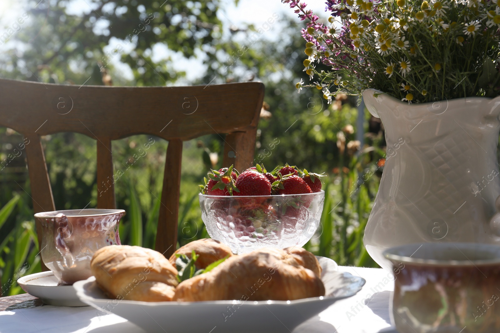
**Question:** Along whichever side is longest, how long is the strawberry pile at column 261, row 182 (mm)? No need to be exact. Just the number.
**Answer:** 137

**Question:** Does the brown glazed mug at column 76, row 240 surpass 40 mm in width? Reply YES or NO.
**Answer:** YES

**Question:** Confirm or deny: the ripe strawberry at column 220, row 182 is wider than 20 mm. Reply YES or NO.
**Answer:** YES

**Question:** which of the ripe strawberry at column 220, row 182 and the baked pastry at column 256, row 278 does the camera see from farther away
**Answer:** ripe strawberry

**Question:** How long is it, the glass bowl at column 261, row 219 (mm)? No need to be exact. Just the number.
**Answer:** 121

